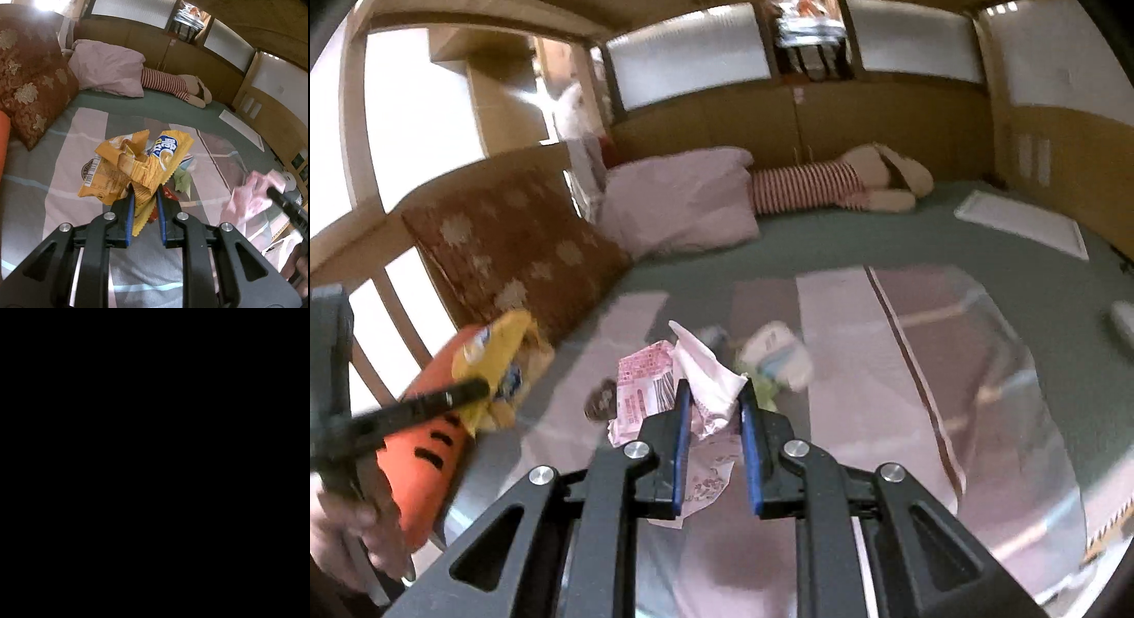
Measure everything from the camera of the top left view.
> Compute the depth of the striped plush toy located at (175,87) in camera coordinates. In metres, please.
1.012 metres
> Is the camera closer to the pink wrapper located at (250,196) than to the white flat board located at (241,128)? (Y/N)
Y
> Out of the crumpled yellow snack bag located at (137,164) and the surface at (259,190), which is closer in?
The crumpled yellow snack bag located at (137,164)
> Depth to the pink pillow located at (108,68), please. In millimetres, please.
687 millimetres
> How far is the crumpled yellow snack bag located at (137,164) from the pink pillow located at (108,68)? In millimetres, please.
786 millimetres
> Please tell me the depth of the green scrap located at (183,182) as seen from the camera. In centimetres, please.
41.1 centimetres
